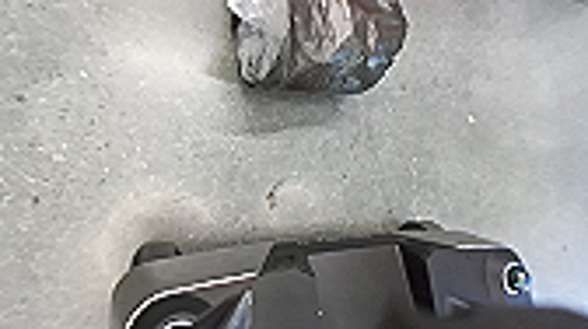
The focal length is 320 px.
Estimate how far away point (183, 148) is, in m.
0.64
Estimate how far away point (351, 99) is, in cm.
82.3
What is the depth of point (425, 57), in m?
0.95
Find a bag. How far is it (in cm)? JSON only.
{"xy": [323, 43], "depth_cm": 55.4}
